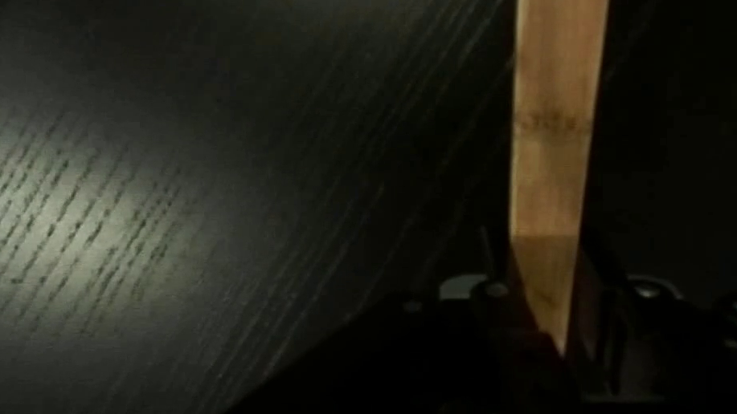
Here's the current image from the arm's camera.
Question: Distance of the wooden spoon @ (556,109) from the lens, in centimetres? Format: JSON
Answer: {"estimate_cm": 14}

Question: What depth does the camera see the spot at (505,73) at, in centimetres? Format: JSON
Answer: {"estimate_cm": 19}

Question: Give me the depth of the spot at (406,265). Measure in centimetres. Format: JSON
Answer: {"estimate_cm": 21}

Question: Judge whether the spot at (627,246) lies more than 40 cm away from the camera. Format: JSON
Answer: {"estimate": false}

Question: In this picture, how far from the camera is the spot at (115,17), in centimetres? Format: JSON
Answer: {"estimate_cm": 20}

